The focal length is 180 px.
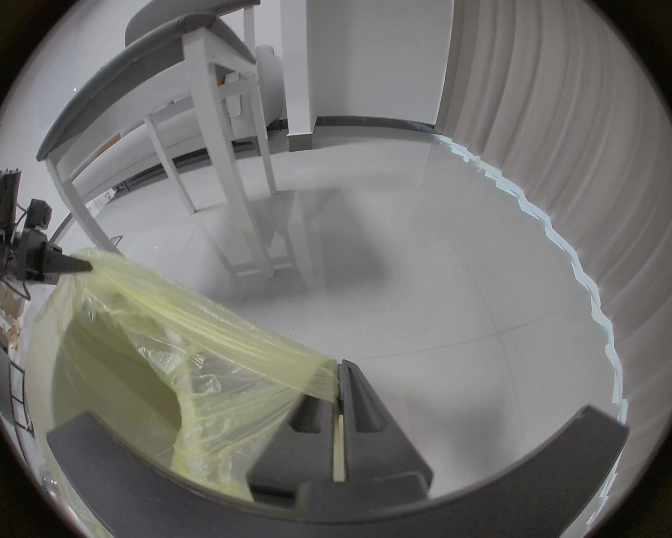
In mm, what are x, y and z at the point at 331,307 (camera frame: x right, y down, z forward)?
(-9, 72, 345)

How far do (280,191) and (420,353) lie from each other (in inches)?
25.55

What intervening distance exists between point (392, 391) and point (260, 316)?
0.894 feet

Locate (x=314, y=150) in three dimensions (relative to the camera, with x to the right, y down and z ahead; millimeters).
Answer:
(-122, -668, 904)

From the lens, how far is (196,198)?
2.099ft

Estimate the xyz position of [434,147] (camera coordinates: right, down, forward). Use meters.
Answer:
(0.726, -0.903, 1.080)

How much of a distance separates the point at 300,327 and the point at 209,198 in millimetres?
682

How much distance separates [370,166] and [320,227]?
1.604 ft

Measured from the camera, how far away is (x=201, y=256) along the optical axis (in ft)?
1.422

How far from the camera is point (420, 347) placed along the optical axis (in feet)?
0.960

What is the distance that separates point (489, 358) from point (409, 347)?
17.5 cm

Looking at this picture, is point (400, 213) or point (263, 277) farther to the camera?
point (400, 213)

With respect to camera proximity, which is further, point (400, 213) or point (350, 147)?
point (350, 147)

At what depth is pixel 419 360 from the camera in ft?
0.917

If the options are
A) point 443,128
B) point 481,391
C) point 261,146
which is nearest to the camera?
point 481,391

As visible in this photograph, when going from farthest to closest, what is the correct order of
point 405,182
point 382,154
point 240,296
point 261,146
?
point 382,154 > point 405,182 > point 261,146 > point 240,296

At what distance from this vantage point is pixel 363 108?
1227 mm

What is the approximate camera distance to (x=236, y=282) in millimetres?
381

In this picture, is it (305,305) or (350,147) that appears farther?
(350,147)

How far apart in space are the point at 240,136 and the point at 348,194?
73.5 cm

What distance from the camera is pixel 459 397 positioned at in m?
0.232

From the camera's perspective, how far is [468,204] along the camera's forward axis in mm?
594

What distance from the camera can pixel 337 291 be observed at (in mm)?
367
